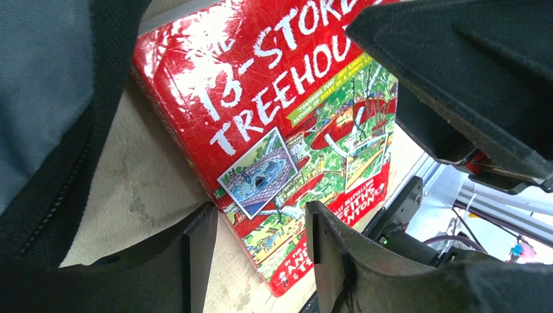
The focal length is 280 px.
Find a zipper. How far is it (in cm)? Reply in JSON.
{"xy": [60, 195], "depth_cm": 9.2}
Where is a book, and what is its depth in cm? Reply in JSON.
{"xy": [273, 98], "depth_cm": 12.2}
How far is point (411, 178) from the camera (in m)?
0.359
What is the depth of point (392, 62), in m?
0.097
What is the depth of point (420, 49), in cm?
9.4
